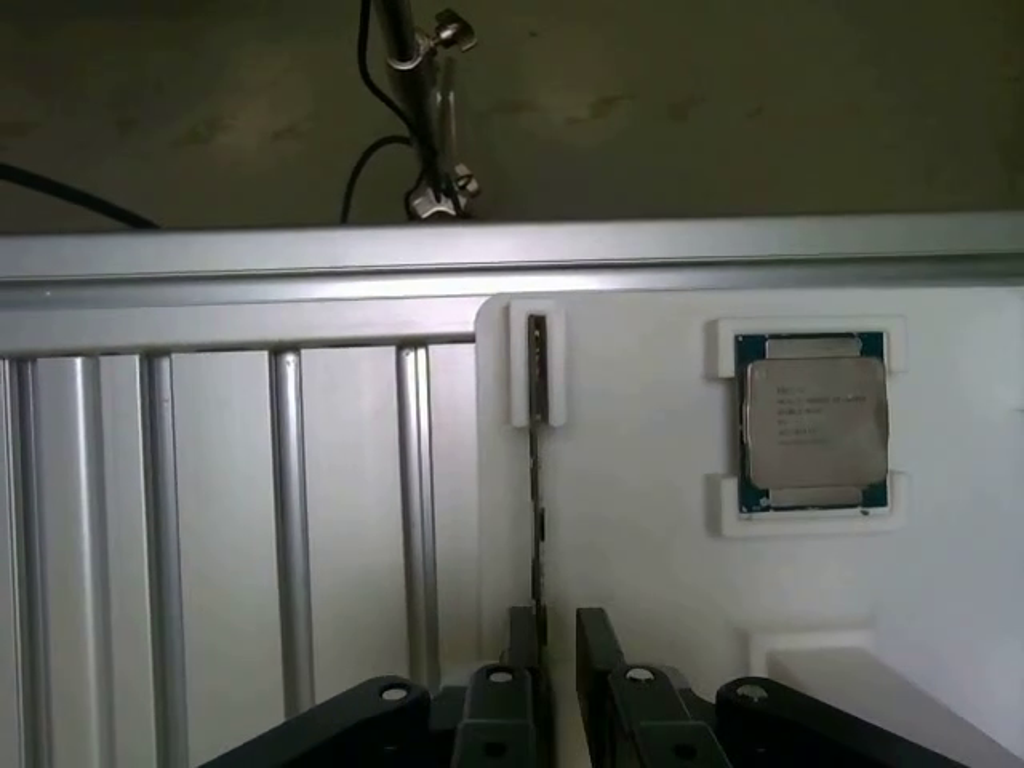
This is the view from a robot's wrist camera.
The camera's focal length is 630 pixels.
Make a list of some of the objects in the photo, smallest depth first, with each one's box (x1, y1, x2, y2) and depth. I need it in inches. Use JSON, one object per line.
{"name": "silver CPU processor", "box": [741, 336, 890, 510], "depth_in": 7.2}
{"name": "white plastic tray", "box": [477, 288, 1024, 754], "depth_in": 7.6}
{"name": "metal clamp stand", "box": [376, 0, 480, 219], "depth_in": 16.0}

